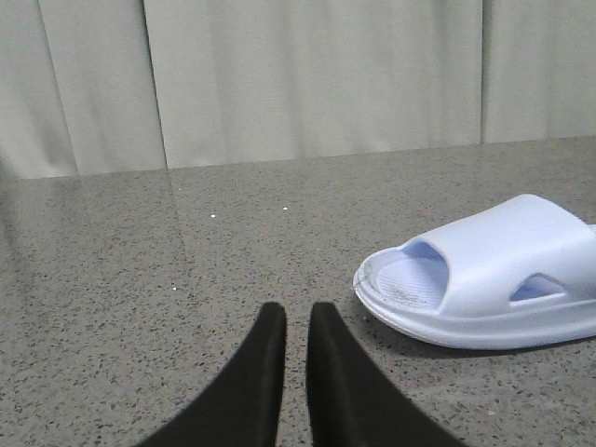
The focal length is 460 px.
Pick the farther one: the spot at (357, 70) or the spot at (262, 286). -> the spot at (357, 70)
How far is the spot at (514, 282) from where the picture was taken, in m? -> 0.238 meters
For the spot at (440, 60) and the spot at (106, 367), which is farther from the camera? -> the spot at (440, 60)
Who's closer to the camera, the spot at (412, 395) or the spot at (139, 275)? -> the spot at (412, 395)
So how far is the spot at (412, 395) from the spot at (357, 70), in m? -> 0.464 meters
